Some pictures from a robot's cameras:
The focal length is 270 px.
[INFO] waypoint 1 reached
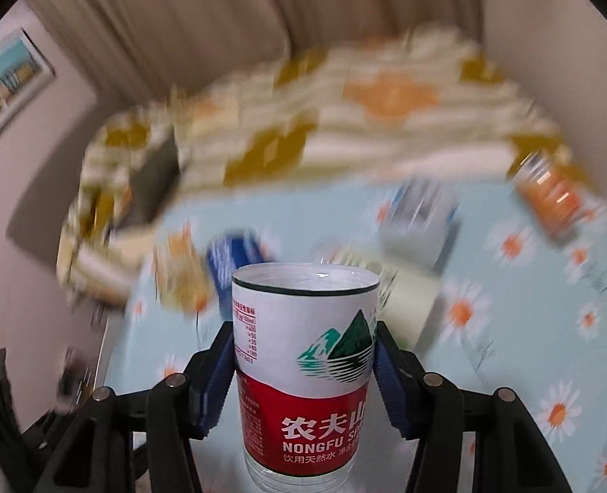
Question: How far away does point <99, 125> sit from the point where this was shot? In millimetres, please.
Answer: 1146 millimeters.

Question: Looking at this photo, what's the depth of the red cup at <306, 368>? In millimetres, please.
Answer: 84 millimeters.

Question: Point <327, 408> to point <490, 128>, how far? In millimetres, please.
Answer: 620 millimeters.

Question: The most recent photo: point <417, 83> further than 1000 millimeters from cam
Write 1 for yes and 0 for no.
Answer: 0

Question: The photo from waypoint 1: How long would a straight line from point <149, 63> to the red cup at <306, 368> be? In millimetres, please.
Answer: 1843 millimeters.

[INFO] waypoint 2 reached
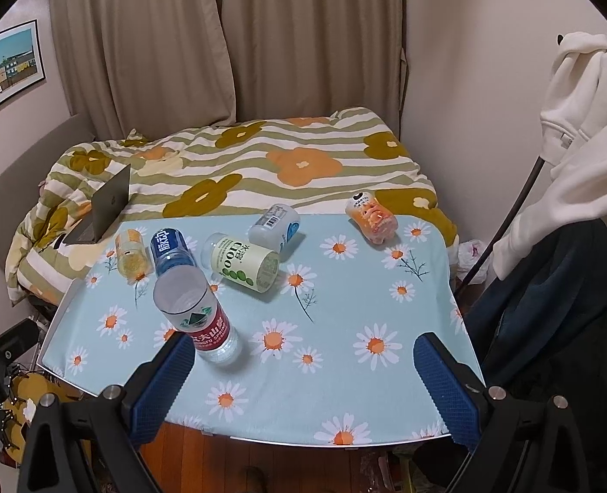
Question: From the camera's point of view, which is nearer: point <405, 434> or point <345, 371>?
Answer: Point <405, 434>.

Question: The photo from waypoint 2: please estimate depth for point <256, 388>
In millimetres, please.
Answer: 290 millimeters.

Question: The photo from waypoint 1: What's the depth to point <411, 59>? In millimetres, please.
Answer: 815 millimeters.

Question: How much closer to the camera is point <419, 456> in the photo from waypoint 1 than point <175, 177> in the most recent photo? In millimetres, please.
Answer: 1009 millimeters.

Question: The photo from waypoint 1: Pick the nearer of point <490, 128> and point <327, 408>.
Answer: Point <327, 408>.

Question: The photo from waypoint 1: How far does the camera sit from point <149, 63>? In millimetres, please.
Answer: 1143 millimeters.

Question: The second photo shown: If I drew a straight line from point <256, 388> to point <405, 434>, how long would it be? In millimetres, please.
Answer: 189 millimeters.

